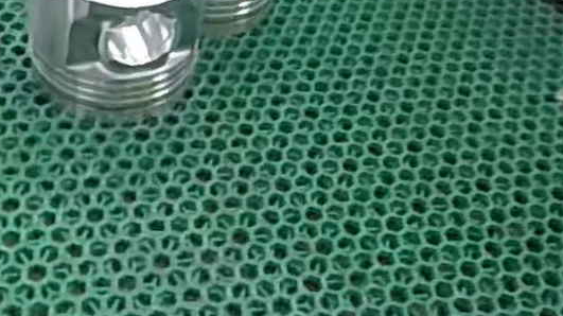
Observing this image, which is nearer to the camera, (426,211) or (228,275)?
(228,275)

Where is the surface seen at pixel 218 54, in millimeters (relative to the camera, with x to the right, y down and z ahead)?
(-39, -63, 502)

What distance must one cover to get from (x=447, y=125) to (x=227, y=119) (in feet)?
0.424

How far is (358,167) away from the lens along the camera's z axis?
0.462 metres

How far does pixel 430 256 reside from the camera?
0.432 m

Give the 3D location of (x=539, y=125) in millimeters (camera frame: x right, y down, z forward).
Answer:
(151, -19, 508)

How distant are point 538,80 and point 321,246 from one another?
19.8cm

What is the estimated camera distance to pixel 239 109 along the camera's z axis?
475 millimetres

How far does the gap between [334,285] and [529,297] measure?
9.8 centimetres

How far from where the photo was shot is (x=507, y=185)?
47.2cm

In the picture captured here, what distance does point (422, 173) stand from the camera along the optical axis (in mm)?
467

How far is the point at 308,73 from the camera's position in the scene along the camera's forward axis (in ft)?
1.656

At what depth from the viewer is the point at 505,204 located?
462 millimetres

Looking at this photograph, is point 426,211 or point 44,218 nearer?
point 44,218

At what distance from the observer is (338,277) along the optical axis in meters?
0.413

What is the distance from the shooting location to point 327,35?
52.9 cm

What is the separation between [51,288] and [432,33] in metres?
0.300

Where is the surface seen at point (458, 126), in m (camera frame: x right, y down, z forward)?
(0.102, -0.018, 0.493)

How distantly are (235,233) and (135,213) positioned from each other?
52 mm

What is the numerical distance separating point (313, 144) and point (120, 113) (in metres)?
0.110
